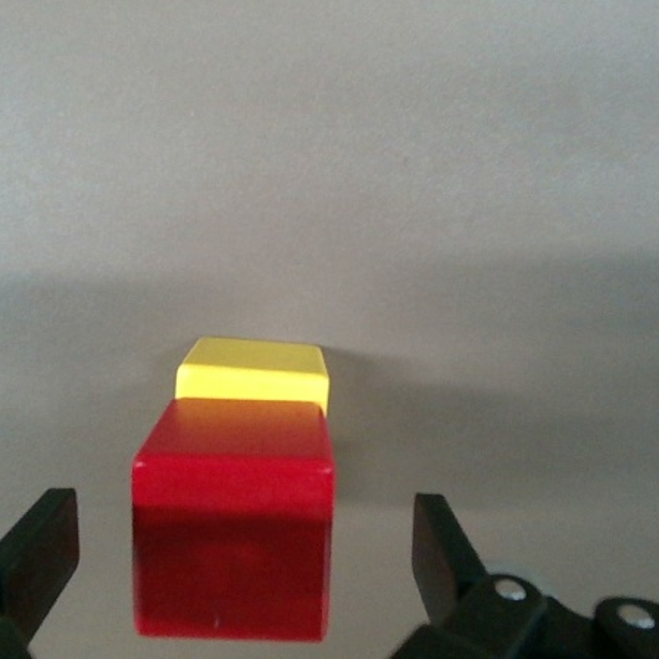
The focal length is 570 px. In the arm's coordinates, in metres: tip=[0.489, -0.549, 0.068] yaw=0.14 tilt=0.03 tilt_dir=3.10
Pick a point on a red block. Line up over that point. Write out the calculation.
Red block: at (234, 518)
Spot straight below the gripper: (246, 527)
Error right in the image ≈ -0.001 m
Error up in the image ≈ 0.011 m
Image right, in the arm's axes = (cos(yaw), sin(yaw)) = (cos(0.14), sin(0.14)) = (0.990, 0.140)
Image up, in the arm's axes = (-sin(yaw), cos(yaw)) = (-0.140, 0.990)
Move = error right * image right + error up * image up = -0.001 * (0.990, 0.140) + 0.011 * (-0.140, 0.990) = (-0.003, 0.011) m
Goal = tip + move = (0.489, -0.549) + (-0.003, 0.011) = (0.486, -0.538) m
Length of the move = sqrt((-0.003)^2 + 0.011^2) = 0.011 m
Lined up already (within 0.02 m)? 0.011 < 0.02, so yes
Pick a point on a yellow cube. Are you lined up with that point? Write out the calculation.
Yellow cube: at (252, 369)
Spot straight below the gripper: (246, 527)
Error right in the image ≈ 0.001 m
Error up in the image ≈ 0.040 m
Image right, in the arm's axes = (cos(yaw), sin(yaw)) = (cos(0.14), sin(0.14)) = (0.990, 0.140)
Image up, in the arm's axes = (-sin(yaw), cos(yaw)) = (-0.140, 0.990)
Move = error right * image right + error up * image up = 0.001 * (0.990, 0.140) + 0.040 * (-0.140, 0.990) = (-0.005, 0.040) m
Goal = tip + move = (0.489, -0.549) + (-0.005, 0.040) = (0.484, -0.509) m
Length of the move = sqrt((-0.005)^2 + 0.040^2) = 0.040 m
Lined up (within 0.02 m)? 0.040 >= 0.02, so no
